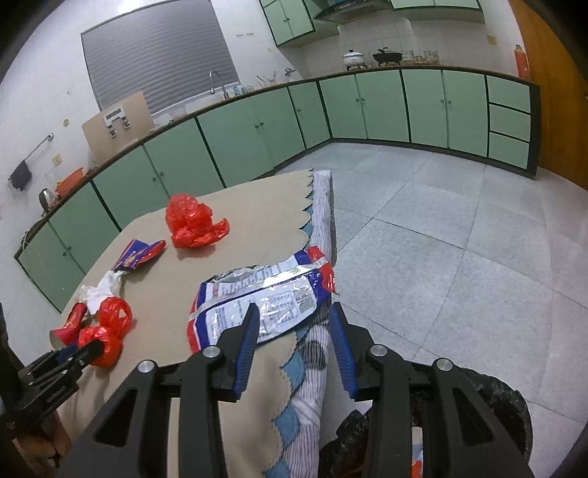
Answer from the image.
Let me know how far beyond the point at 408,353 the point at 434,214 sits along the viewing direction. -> 42.3cm
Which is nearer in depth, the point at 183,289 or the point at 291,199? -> the point at 183,289
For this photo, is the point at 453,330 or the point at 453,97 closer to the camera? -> the point at 453,330
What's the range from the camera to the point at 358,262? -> 88.8cm
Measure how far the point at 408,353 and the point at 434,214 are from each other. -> 74.1cm
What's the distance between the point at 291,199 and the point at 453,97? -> 181.8cm
